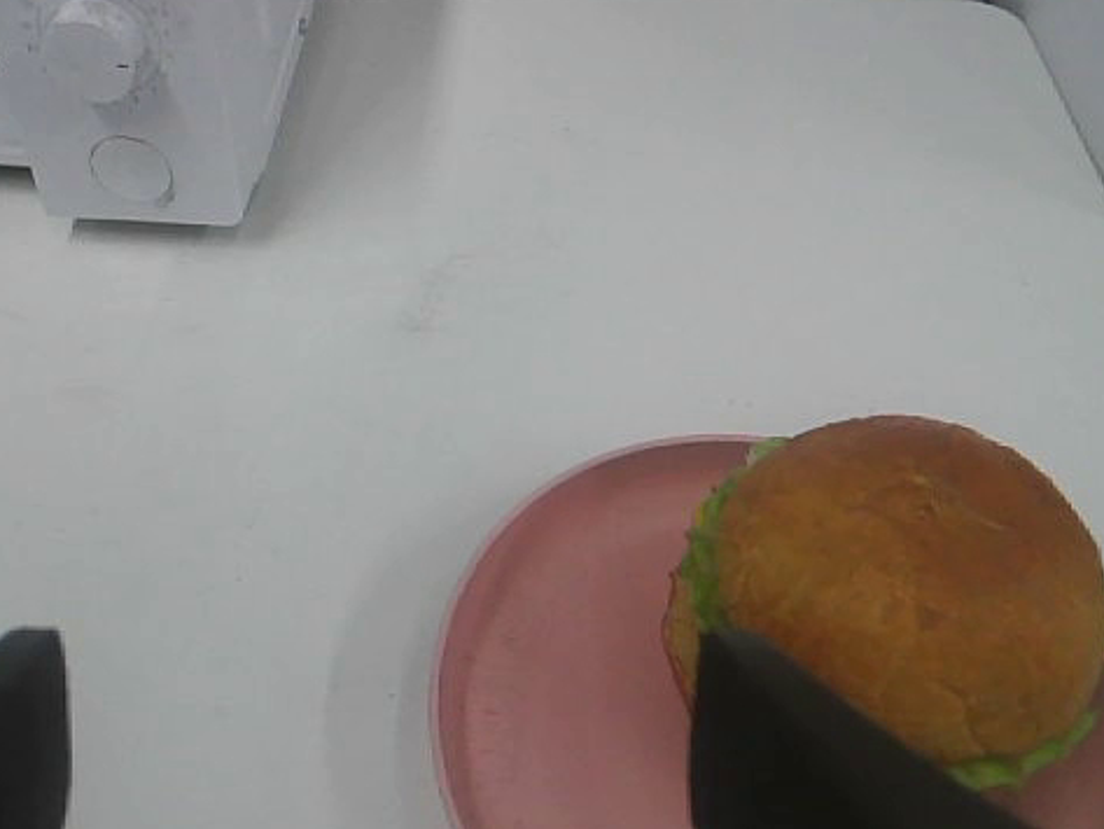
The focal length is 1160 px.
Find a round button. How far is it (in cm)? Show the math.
Position in the image: (131, 169)
Edge pixels: (92, 169), (169, 169)
Size in pixels = 169 - 92 = 77 px
Physical size ≈ 3.5 cm
Distance = focal length × physical size / size in pixels = 1160 × 3.5 / 77 = 52.7 cm
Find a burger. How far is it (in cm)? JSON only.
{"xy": [892, 549], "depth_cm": 30.8}
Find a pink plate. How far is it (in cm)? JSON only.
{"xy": [561, 720], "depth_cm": 37.1}
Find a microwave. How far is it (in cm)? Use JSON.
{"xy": [99, 40], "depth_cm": 44.6}
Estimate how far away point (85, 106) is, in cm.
49.0
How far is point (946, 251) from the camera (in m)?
0.529
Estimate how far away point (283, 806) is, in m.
0.361
